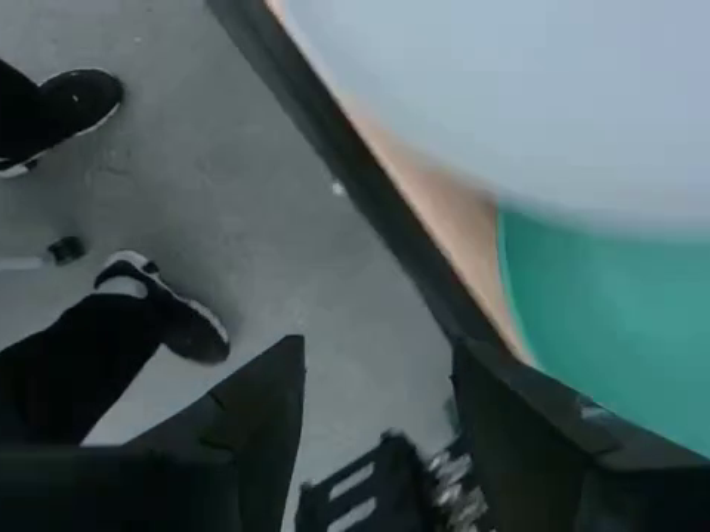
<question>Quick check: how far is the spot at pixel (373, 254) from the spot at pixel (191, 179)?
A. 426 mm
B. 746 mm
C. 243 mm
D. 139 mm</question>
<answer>A</answer>
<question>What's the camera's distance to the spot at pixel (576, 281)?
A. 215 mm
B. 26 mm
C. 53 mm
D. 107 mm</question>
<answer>A</answer>
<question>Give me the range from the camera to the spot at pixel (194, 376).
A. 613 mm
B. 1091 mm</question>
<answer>B</answer>
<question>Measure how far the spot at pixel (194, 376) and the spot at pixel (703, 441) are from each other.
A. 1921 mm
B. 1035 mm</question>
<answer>B</answer>
